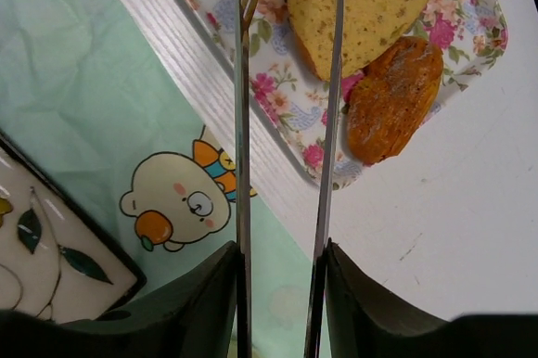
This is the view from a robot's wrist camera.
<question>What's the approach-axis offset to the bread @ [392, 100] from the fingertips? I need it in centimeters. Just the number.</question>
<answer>14.4</answer>
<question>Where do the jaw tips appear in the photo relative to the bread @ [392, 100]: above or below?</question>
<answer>below</answer>
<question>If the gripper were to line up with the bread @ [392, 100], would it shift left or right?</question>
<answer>right</answer>
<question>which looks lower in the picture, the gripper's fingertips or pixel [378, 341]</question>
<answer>pixel [378, 341]</answer>
